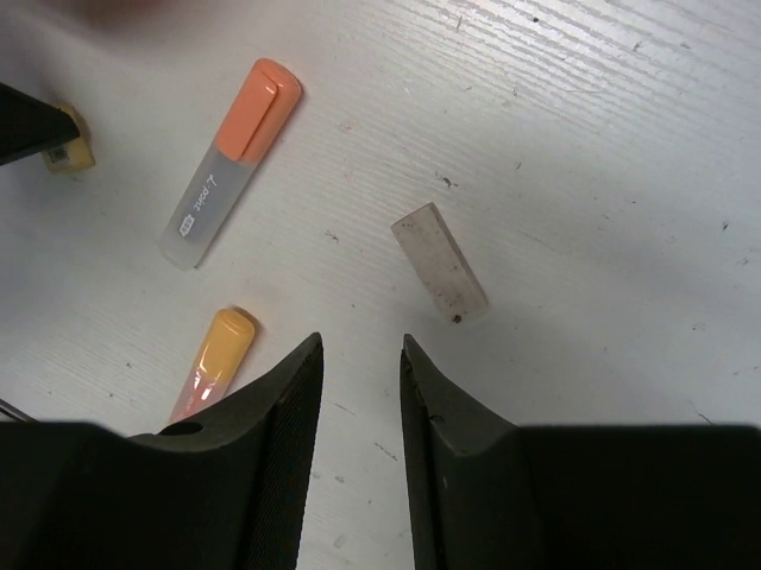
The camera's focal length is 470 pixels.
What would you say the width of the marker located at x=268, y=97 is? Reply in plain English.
My estimate is 23 millimeters.

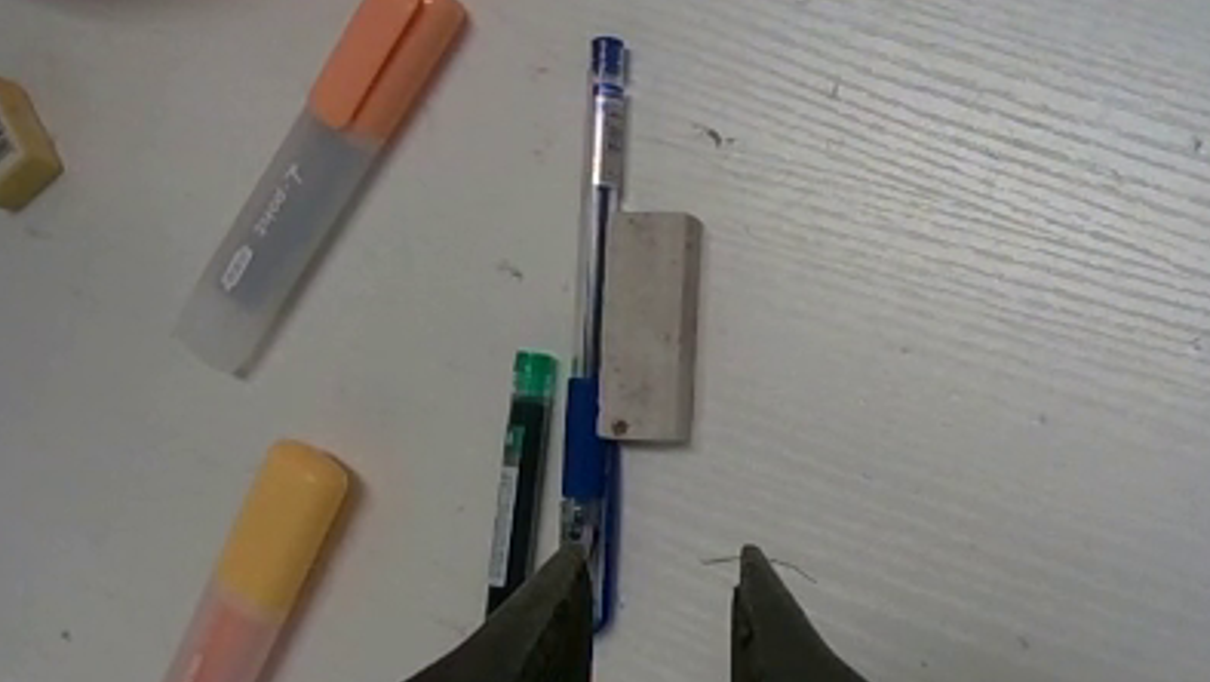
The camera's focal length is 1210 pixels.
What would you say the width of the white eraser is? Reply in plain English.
My estimate is 22 millimeters.

